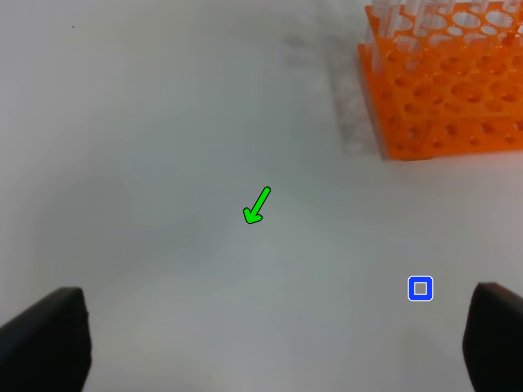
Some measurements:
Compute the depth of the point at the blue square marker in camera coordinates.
I'd say 35 centimetres.
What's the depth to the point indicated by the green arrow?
Maybe 38 centimetres.
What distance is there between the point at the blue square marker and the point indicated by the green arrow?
~13 centimetres
